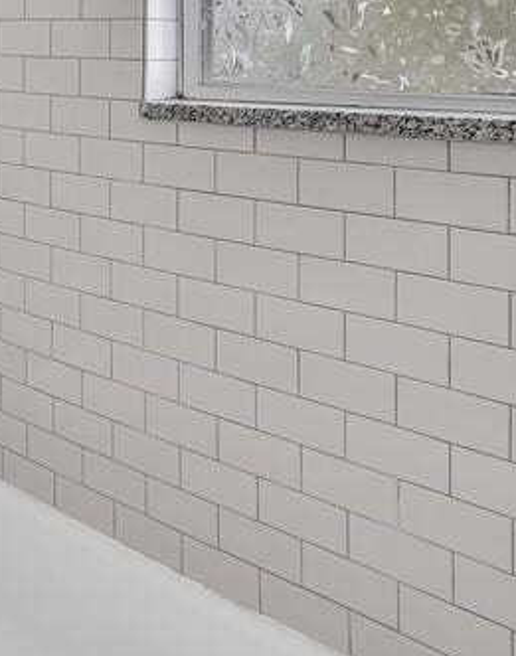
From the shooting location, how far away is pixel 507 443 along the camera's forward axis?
56.6 inches

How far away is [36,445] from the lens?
202 cm

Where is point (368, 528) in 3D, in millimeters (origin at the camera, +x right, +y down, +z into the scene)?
(186, 344, 1598)

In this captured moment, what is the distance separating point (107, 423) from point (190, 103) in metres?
0.74

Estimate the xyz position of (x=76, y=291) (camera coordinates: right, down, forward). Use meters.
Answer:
(-0.41, -0.08, 1.86)

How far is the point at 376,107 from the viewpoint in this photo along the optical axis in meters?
1.52

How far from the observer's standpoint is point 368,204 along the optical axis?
1.46 meters

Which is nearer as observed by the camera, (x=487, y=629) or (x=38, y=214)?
(x=487, y=629)

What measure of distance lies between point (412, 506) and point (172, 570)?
0.58m

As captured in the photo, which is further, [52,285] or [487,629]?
[52,285]

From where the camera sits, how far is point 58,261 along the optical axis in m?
1.87

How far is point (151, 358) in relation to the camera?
1.78 metres

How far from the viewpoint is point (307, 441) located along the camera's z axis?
1624 mm

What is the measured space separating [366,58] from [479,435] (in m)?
0.68

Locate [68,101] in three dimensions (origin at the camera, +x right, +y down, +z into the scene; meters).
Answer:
(-0.42, -0.50, 1.75)

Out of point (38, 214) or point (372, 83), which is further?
point (38, 214)

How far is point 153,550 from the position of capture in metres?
1.88

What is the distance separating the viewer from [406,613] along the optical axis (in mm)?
1599

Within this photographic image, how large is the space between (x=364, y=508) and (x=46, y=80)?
1101mm

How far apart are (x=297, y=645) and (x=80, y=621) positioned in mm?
519

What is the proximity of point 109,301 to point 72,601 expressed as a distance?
67 centimetres
